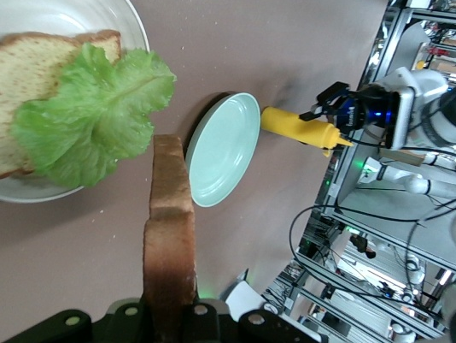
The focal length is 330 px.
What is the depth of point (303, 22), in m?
0.677
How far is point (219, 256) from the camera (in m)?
0.797
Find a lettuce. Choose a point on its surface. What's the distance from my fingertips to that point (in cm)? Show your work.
Where the fingertips would meet: at (173, 284), depth: about 16.4 cm
Lettuce: at (74, 133), depth: about 29.0 cm
Ahead = object depth - fingertip depth = 29.0 - 16.4 = 12.6 cm
Right of the fingertips: about -9.4 cm
Down from the fingertips: about -8.5 cm
Distance = sqrt(ahead^2 + right^2 + down^2) = sqrt(12.6^2 + (-9.4)^2 + (-8.5)^2) = 17.9 cm
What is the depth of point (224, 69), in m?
0.509
